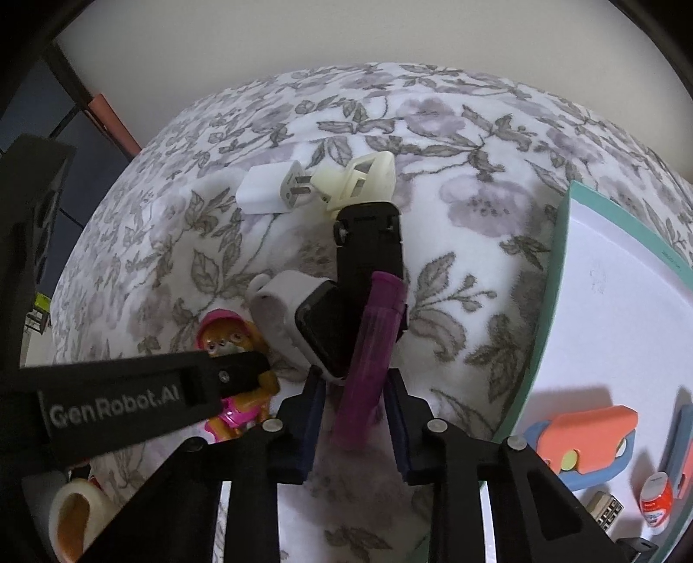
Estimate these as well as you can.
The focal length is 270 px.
Judging by depth only, is point (x=467, y=121) nearer to the viewer than point (x=475, y=320)? (Y/N)
Answer: N
Next: point (x=357, y=381) or point (x=303, y=215), which is closer to the camera? Tell me briefly.
Answer: Point (x=357, y=381) is in front.
Roughly how far is point (x=303, y=215) from point (x=195, y=227) in the actual scene? Tell me briefly.
Answer: Around 118 millimetres.
Tell me how far into the scene point (x=339, y=195) sits, measured from the camera. Tell me briefly.
Answer: 156 millimetres or so.
